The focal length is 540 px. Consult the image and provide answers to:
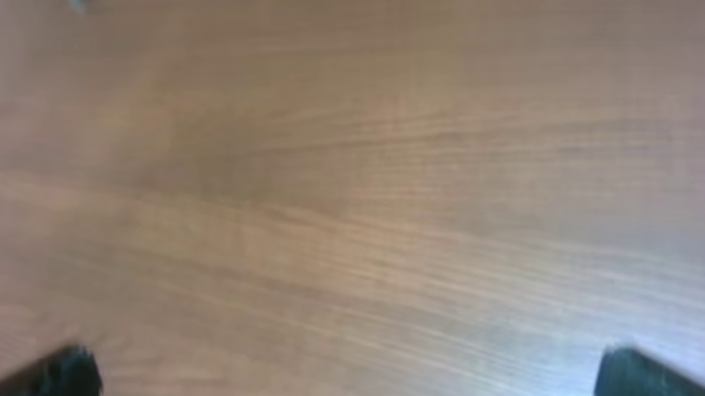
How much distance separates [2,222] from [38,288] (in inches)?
6.20

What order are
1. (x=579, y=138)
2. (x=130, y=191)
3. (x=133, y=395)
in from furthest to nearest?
(x=130, y=191)
(x=133, y=395)
(x=579, y=138)

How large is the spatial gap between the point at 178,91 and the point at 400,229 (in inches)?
15.69

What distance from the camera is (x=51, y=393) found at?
80 mm

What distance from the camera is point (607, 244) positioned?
38.8 cm

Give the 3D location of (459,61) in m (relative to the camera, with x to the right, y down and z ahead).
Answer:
(0.109, -0.139, 0.539)

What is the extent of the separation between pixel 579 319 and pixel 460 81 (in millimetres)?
256

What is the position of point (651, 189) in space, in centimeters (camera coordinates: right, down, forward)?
(22.3, -0.6, 39.7)

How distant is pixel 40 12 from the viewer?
97.1 centimetres

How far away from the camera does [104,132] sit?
2.342 ft

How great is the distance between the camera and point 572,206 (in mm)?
413

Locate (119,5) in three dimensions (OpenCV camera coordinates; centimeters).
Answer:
(-40.9, -33.7, 91.4)

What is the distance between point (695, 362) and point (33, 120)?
2.870 feet

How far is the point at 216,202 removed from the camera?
561 millimetres

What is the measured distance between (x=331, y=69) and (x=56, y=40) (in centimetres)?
62.1

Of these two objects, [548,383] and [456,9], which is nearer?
[548,383]

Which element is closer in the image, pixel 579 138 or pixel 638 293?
pixel 638 293

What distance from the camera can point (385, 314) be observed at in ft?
1.389

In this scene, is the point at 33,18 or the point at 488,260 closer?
the point at 488,260

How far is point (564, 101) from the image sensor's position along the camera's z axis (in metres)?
0.466

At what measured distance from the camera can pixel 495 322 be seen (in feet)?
1.276

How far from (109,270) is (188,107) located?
22.5 centimetres

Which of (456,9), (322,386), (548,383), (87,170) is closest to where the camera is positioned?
(548,383)
